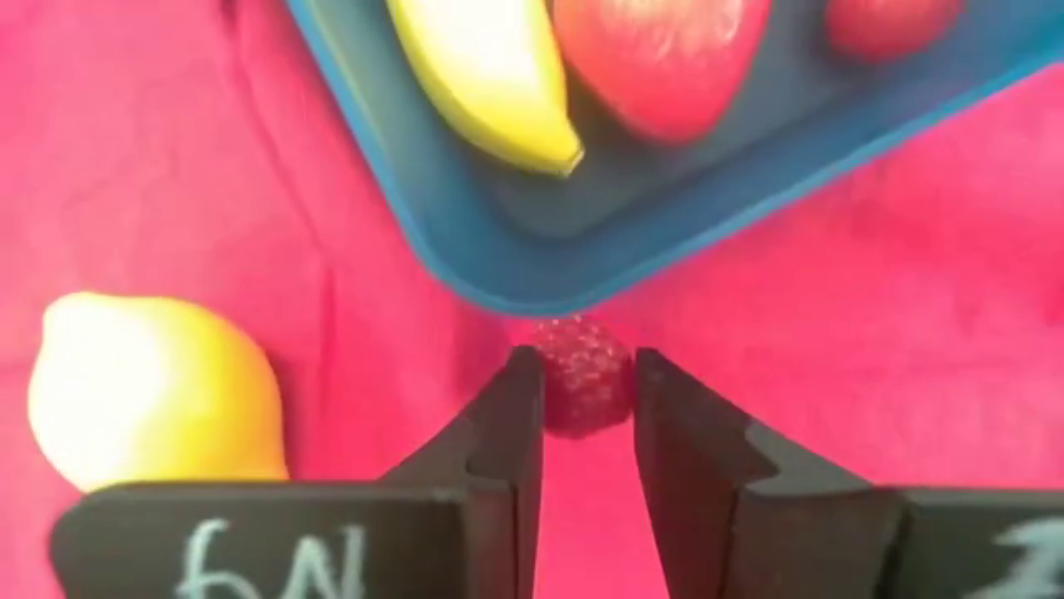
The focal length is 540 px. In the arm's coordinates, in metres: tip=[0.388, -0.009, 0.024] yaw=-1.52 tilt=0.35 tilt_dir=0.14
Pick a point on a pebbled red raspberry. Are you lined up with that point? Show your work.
Pebbled red raspberry: pixel (589, 398)
Spot straight below the gripper: (581, 388)
Offset right in the picture: about 0.001 m
Offset up in the picture: about -0.001 m
Picture right, in the arm's axes = (cos(yaw), sin(yaw)) = (cos(-1.52), sin(-1.52)) = (0.051, -0.999)
Picture up, in the arm's axes = (-sin(yaw), cos(yaw)) = (0.999, 0.051)
Move = offset right * picture right + offset up * picture up = 0.001 * (0.051, -0.999) + (-0.001) * (0.999, 0.051) = (-0.001, -0.001) m
New position = tip + move = (0.388, -0.009) + (-0.001, -0.001) = (0.387, -0.010) m
Distance to move = sqrt((-0.001)^2 + (-0.001)^2) = 0.001 m
Lined up (within 0.02 m)? 0.001 < 0.02, so yes
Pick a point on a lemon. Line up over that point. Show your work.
Lemon: pixel (153, 381)
Spot straight below the gripper: (581, 388)
Offset right in the picture: about -0.089 m
Offset up in the picture: about 0.001 m
Picture right, in the arm's axes = (cos(yaw), sin(yaw)) = (cos(-1.52), sin(-1.52)) = (0.051, -0.999)
Picture up, in the arm's axes = (-sin(yaw), cos(yaw)) = (0.999, 0.051)
Move = offset right * picture right + offset up * picture up = -0.089 * (0.051, -0.999) + 0.001 * (0.999, 0.051) = (-0.004, 0.089) m
New position = tip + move = (0.388, -0.009) + (-0.004, 0.089) = (0.384, 0.080) m
Distance to move = sqrt((-0.004)^2 + 0.089^2) = 0.089 m
Lined up already (within 0.02 m)? 0.089 >= 0.02, so no
